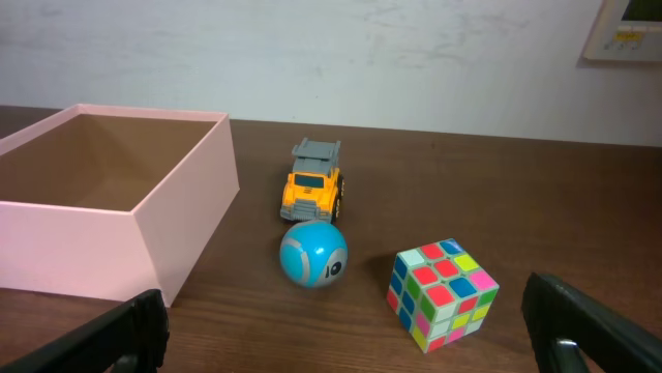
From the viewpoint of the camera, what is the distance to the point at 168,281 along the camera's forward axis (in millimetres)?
279

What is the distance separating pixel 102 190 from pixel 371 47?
0.438 metres

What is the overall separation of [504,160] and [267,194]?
37.7 centimetres

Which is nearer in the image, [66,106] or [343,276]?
[343,276]

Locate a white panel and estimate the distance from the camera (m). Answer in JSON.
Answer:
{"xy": [633, 30], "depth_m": 0.489}

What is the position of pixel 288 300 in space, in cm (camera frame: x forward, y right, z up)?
(29.4, -3.5, -10.1)

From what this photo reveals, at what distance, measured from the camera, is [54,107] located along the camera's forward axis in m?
0.649

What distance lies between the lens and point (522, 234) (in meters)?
0.379

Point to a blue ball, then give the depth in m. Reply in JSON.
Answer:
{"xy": [312, 254], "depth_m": 0.274}

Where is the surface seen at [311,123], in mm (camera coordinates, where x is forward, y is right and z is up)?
(621, -30, 113)

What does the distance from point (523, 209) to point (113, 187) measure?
52.5 centimetres

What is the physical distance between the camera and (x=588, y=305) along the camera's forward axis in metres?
0.070

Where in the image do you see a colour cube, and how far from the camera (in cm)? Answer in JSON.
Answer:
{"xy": [444, 293], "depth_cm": 23.6}

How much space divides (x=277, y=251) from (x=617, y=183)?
1.630 feet

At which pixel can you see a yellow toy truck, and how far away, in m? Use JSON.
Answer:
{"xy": [312, 189], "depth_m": 0.362}

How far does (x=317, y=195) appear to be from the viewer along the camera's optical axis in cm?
35.6

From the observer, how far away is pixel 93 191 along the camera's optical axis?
1.383ft

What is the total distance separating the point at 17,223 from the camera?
9.50 inches

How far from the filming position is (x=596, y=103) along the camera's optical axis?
55.6 centimetres

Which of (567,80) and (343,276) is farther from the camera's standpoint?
(567,80)

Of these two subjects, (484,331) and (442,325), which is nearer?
(442,325)
